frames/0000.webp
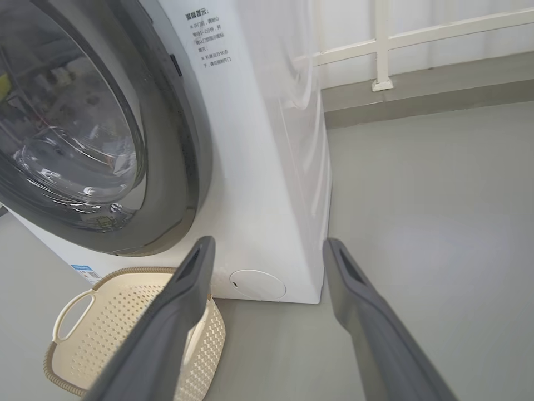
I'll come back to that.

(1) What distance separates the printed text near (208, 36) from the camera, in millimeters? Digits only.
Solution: 224
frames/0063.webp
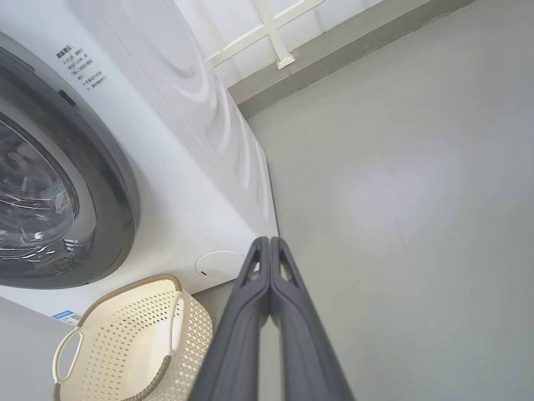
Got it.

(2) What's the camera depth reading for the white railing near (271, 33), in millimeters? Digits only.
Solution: 915
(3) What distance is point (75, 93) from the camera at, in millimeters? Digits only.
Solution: 284
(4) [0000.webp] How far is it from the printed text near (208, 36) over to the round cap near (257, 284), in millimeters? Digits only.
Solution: 373
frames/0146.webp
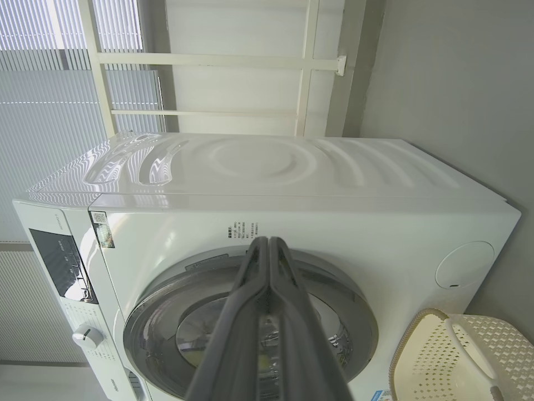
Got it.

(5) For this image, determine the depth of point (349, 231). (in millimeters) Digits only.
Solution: 394
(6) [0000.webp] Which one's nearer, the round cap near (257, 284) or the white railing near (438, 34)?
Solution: round cap
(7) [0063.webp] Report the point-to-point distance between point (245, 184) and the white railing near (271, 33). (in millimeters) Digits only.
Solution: 680
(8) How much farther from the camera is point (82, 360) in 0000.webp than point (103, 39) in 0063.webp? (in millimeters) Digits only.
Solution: 199
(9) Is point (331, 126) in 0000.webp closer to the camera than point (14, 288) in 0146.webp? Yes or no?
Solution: Yes
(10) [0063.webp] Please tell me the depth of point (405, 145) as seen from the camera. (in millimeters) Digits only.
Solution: 589
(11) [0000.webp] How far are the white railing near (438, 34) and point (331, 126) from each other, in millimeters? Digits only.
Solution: 407
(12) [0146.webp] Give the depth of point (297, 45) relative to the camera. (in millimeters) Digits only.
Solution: 980
